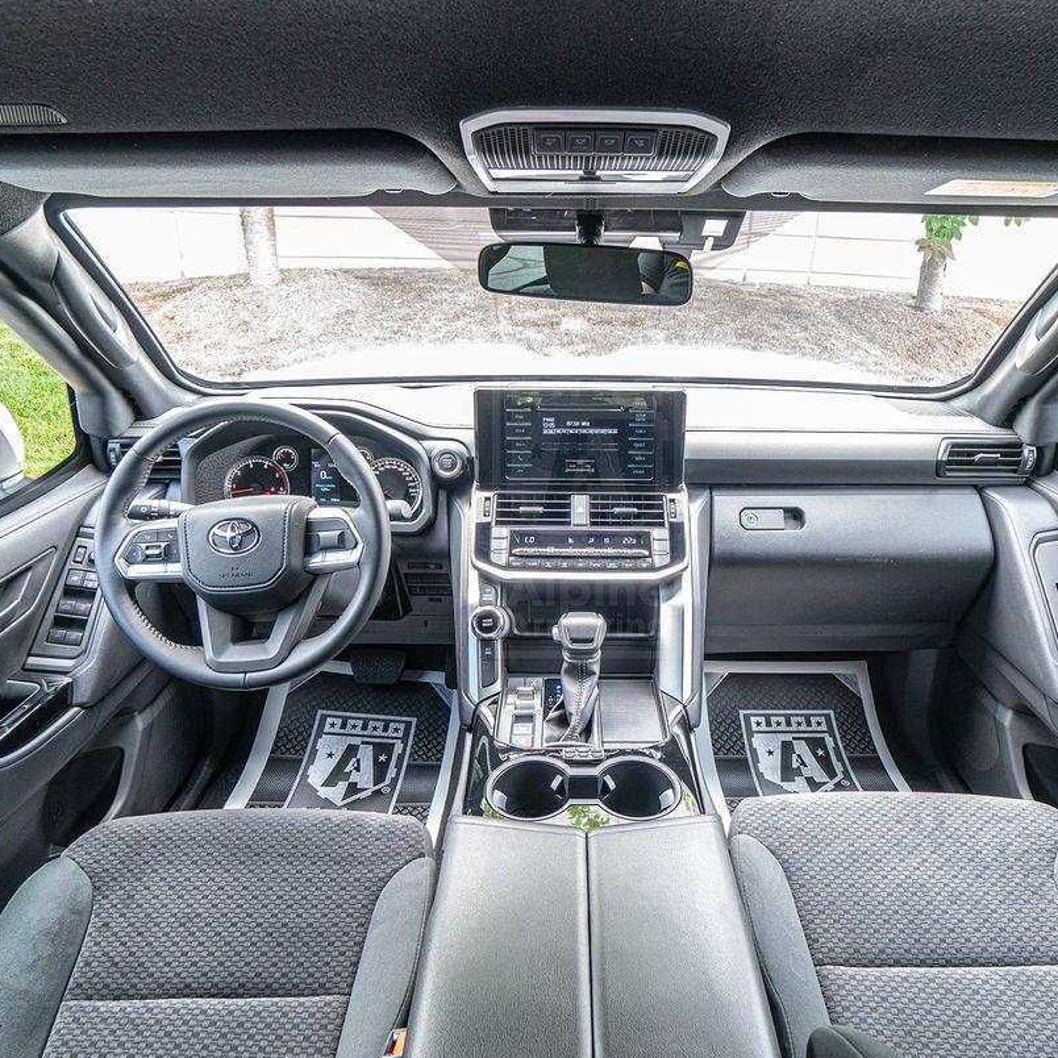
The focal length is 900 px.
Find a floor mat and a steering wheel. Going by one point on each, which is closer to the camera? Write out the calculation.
Floor mat: at (354, 748), depth ≈ 171.0 cm
Steering wheel: at (242, 557), depth ≈ 115.4 cm
Depths: 115.4 < 171.0
Closer: steering wheel
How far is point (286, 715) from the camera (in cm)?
176.2
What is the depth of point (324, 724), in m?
1.753
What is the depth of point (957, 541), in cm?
161.6
